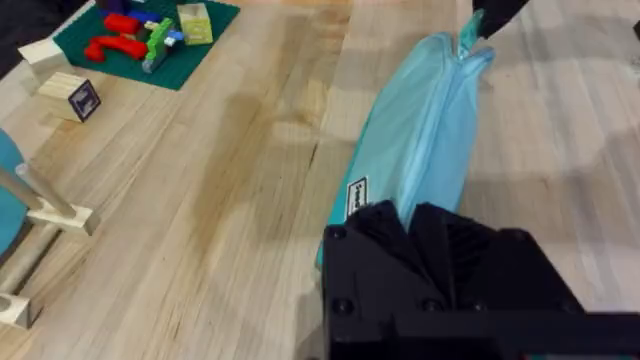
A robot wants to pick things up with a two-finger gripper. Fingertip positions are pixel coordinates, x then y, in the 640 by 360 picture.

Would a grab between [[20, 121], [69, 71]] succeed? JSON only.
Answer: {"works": false, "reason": "slips"}

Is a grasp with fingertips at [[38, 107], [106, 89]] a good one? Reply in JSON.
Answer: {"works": true}

